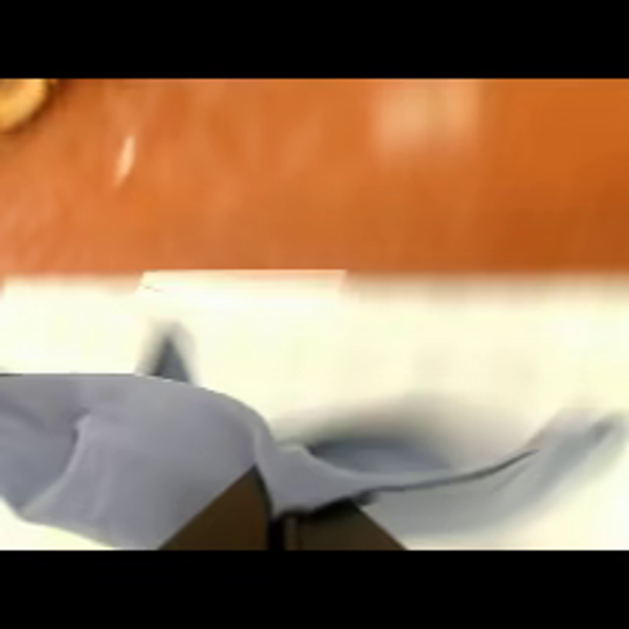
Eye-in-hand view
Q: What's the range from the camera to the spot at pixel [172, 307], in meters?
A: 0.834
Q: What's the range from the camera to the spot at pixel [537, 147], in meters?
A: 0.669
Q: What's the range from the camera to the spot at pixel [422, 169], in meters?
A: 0.714
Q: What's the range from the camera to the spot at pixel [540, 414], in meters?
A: 0.576
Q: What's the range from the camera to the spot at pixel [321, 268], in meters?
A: 0.767
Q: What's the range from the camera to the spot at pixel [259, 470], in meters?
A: 0.178
